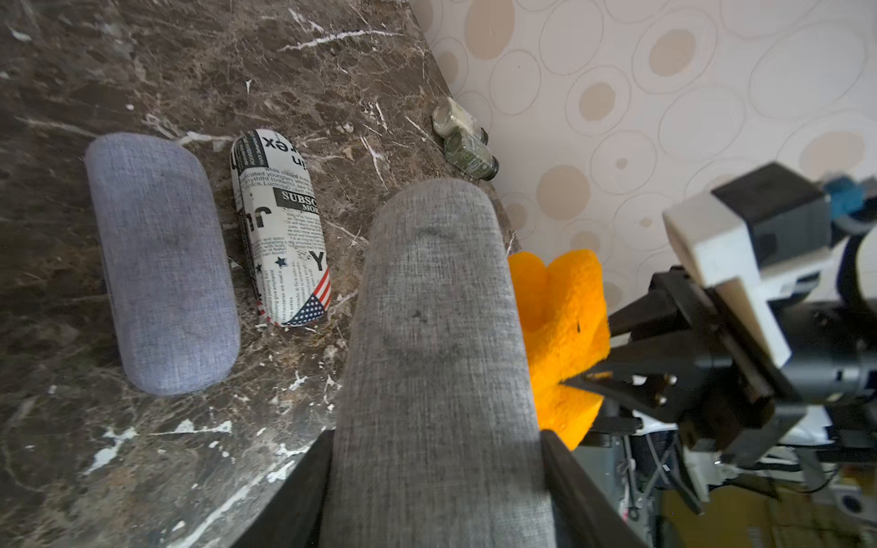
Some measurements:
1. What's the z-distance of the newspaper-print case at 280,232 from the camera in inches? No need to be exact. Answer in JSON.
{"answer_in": 10}
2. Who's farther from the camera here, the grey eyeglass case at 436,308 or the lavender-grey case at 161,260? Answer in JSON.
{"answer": "lavender-grey case"}
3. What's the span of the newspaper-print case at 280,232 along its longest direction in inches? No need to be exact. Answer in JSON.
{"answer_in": 6}
